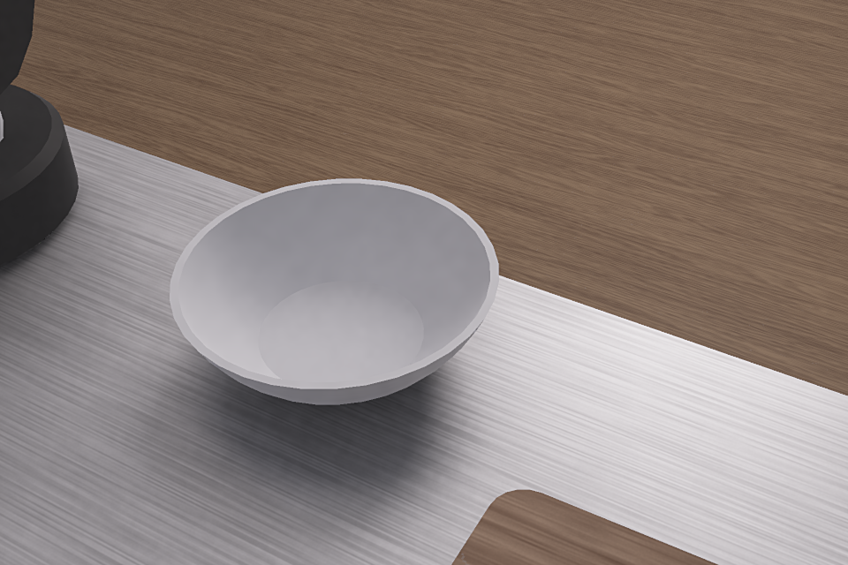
1. Kindly provide the distance between the bowl at <335, 289> and the surface at <11, 176>.
A: 1.8cm
B: 13.4cm
C: 6.8cm
D: 3.5cm
B
2. how far is the surface at <122, 50> from the surface at <18, 80> in real life
A: 19.5cm
B: 41.9cm
A
3. The surface at <736, 217> or the bowl at <335, 289>: which one is farther away from the camera?
A: the surface at <736, 217>
B: the bowl at <335, 289>
A
4. Quick one: depth of the surface at <11, 176>?
A: 20.0cm
B: 43.1cm
C: 9.3cm
B
